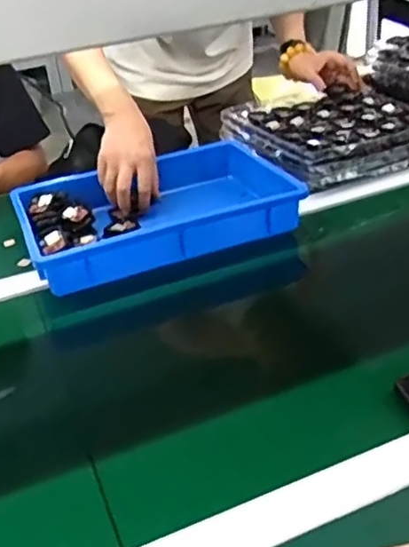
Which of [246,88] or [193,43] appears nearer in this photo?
[193,43]

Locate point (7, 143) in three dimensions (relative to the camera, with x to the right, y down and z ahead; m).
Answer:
(-0.399, -0.263, 1.224)

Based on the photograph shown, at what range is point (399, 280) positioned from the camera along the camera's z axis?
4.183ft

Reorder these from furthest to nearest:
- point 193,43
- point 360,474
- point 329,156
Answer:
point 193,43
point 329,156
point 360,474

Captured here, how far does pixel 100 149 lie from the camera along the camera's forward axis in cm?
91.3

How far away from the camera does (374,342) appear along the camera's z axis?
1484 millimetres

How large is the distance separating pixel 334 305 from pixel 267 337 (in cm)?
18.8

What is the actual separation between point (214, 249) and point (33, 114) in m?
0.593

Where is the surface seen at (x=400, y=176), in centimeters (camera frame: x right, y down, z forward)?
(30.2, -15.0, 95.0)

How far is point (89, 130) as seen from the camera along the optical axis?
0.991m

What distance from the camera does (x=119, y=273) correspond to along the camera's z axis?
2.499 ft

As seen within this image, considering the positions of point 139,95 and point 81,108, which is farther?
point 139,95

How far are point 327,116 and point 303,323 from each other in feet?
1.891

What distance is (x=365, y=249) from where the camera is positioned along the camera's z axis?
1208 millimetres

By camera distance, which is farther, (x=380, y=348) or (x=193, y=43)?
(x=380, y=348)

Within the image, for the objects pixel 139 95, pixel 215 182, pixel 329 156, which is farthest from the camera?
pixel 139 95

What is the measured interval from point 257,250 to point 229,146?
0.701 ft

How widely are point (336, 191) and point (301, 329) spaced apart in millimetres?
581

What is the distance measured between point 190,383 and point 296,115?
0.728 meters

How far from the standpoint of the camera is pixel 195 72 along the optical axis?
138.0cm

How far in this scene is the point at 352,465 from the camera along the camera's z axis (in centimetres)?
52.3

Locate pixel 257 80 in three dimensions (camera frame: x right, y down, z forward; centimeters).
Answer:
(17.4, -63.1, 199.2)

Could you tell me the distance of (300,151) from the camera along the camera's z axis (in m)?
0.929
